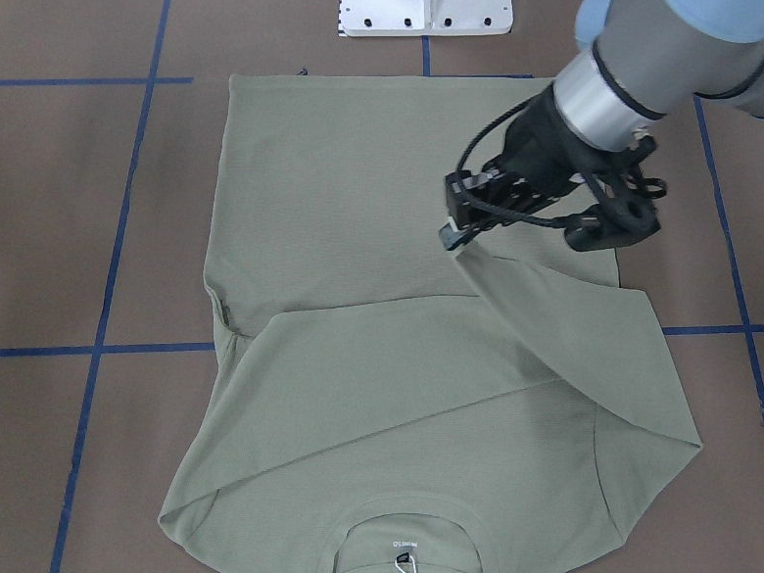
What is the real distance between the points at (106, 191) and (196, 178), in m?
0.12
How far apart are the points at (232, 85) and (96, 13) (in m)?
0.26
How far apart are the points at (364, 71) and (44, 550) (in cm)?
71.5
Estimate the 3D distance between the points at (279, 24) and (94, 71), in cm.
27.0
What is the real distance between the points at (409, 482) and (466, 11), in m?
0.69
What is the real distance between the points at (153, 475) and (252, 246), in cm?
29.2
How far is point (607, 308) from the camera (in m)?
0.84
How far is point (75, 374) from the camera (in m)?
0.79
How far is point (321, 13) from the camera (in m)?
1.04
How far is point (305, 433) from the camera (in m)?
0.78
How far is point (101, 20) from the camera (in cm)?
101.6
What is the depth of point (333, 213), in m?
0.90
